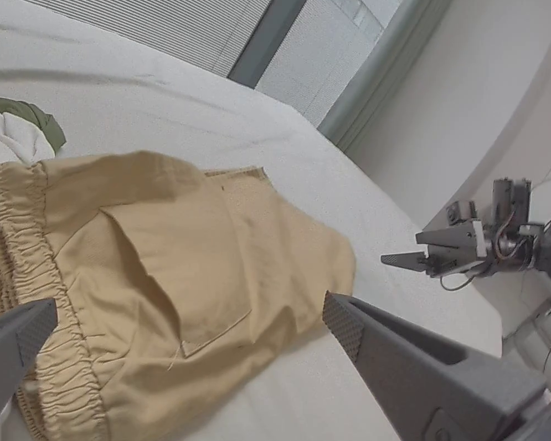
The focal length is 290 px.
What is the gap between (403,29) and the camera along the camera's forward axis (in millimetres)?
1505

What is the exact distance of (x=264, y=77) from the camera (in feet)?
4.541

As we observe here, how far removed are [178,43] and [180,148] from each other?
945 mm

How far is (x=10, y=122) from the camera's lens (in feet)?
0.575

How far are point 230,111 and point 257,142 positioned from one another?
152 millimetres

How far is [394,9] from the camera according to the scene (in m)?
1.518

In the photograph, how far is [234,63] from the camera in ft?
4.350

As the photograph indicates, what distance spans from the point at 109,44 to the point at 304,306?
2.732ft

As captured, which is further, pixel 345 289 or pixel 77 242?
pixel 345 289

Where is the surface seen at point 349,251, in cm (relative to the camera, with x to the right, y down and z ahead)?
(12.1, 5.1, 48.9)

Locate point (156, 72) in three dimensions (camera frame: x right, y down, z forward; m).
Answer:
(-0.311, -0.405, 0.666)

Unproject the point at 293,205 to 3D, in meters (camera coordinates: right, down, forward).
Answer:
(0.033, -0.028, 0.545)

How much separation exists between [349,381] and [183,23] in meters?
1.315

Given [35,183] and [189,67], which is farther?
[189,67]

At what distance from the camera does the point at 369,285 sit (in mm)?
504

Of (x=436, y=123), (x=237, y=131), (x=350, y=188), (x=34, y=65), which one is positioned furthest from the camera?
(x=436, y=123)

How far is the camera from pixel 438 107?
1736mm

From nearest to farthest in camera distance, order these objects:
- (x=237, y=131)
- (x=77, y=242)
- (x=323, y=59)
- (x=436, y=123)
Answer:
(x=77, y=242), (x=237, y=131), (x=323, y=59), (x=436, y=123)

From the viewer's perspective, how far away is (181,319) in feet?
0.541

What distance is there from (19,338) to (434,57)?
7.477ft

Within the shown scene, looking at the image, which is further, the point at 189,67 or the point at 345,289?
the point at 189,67

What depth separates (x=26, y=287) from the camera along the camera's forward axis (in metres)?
0.102

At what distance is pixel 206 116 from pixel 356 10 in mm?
1361
